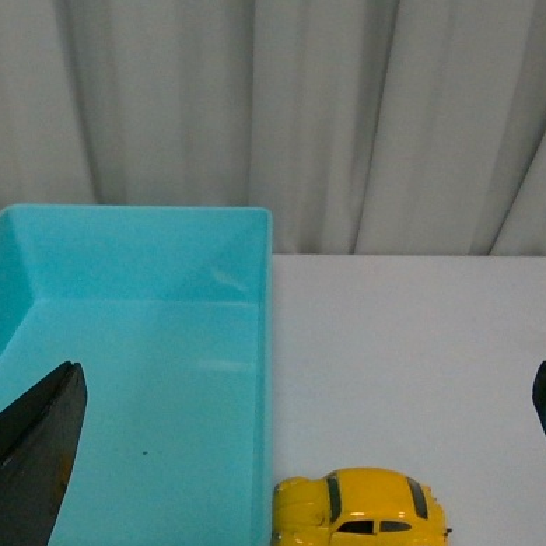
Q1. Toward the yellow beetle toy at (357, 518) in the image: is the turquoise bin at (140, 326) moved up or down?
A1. down

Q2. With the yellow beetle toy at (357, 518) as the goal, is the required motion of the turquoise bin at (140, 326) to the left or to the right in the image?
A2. right

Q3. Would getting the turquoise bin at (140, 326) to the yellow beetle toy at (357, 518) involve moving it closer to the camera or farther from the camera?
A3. closer

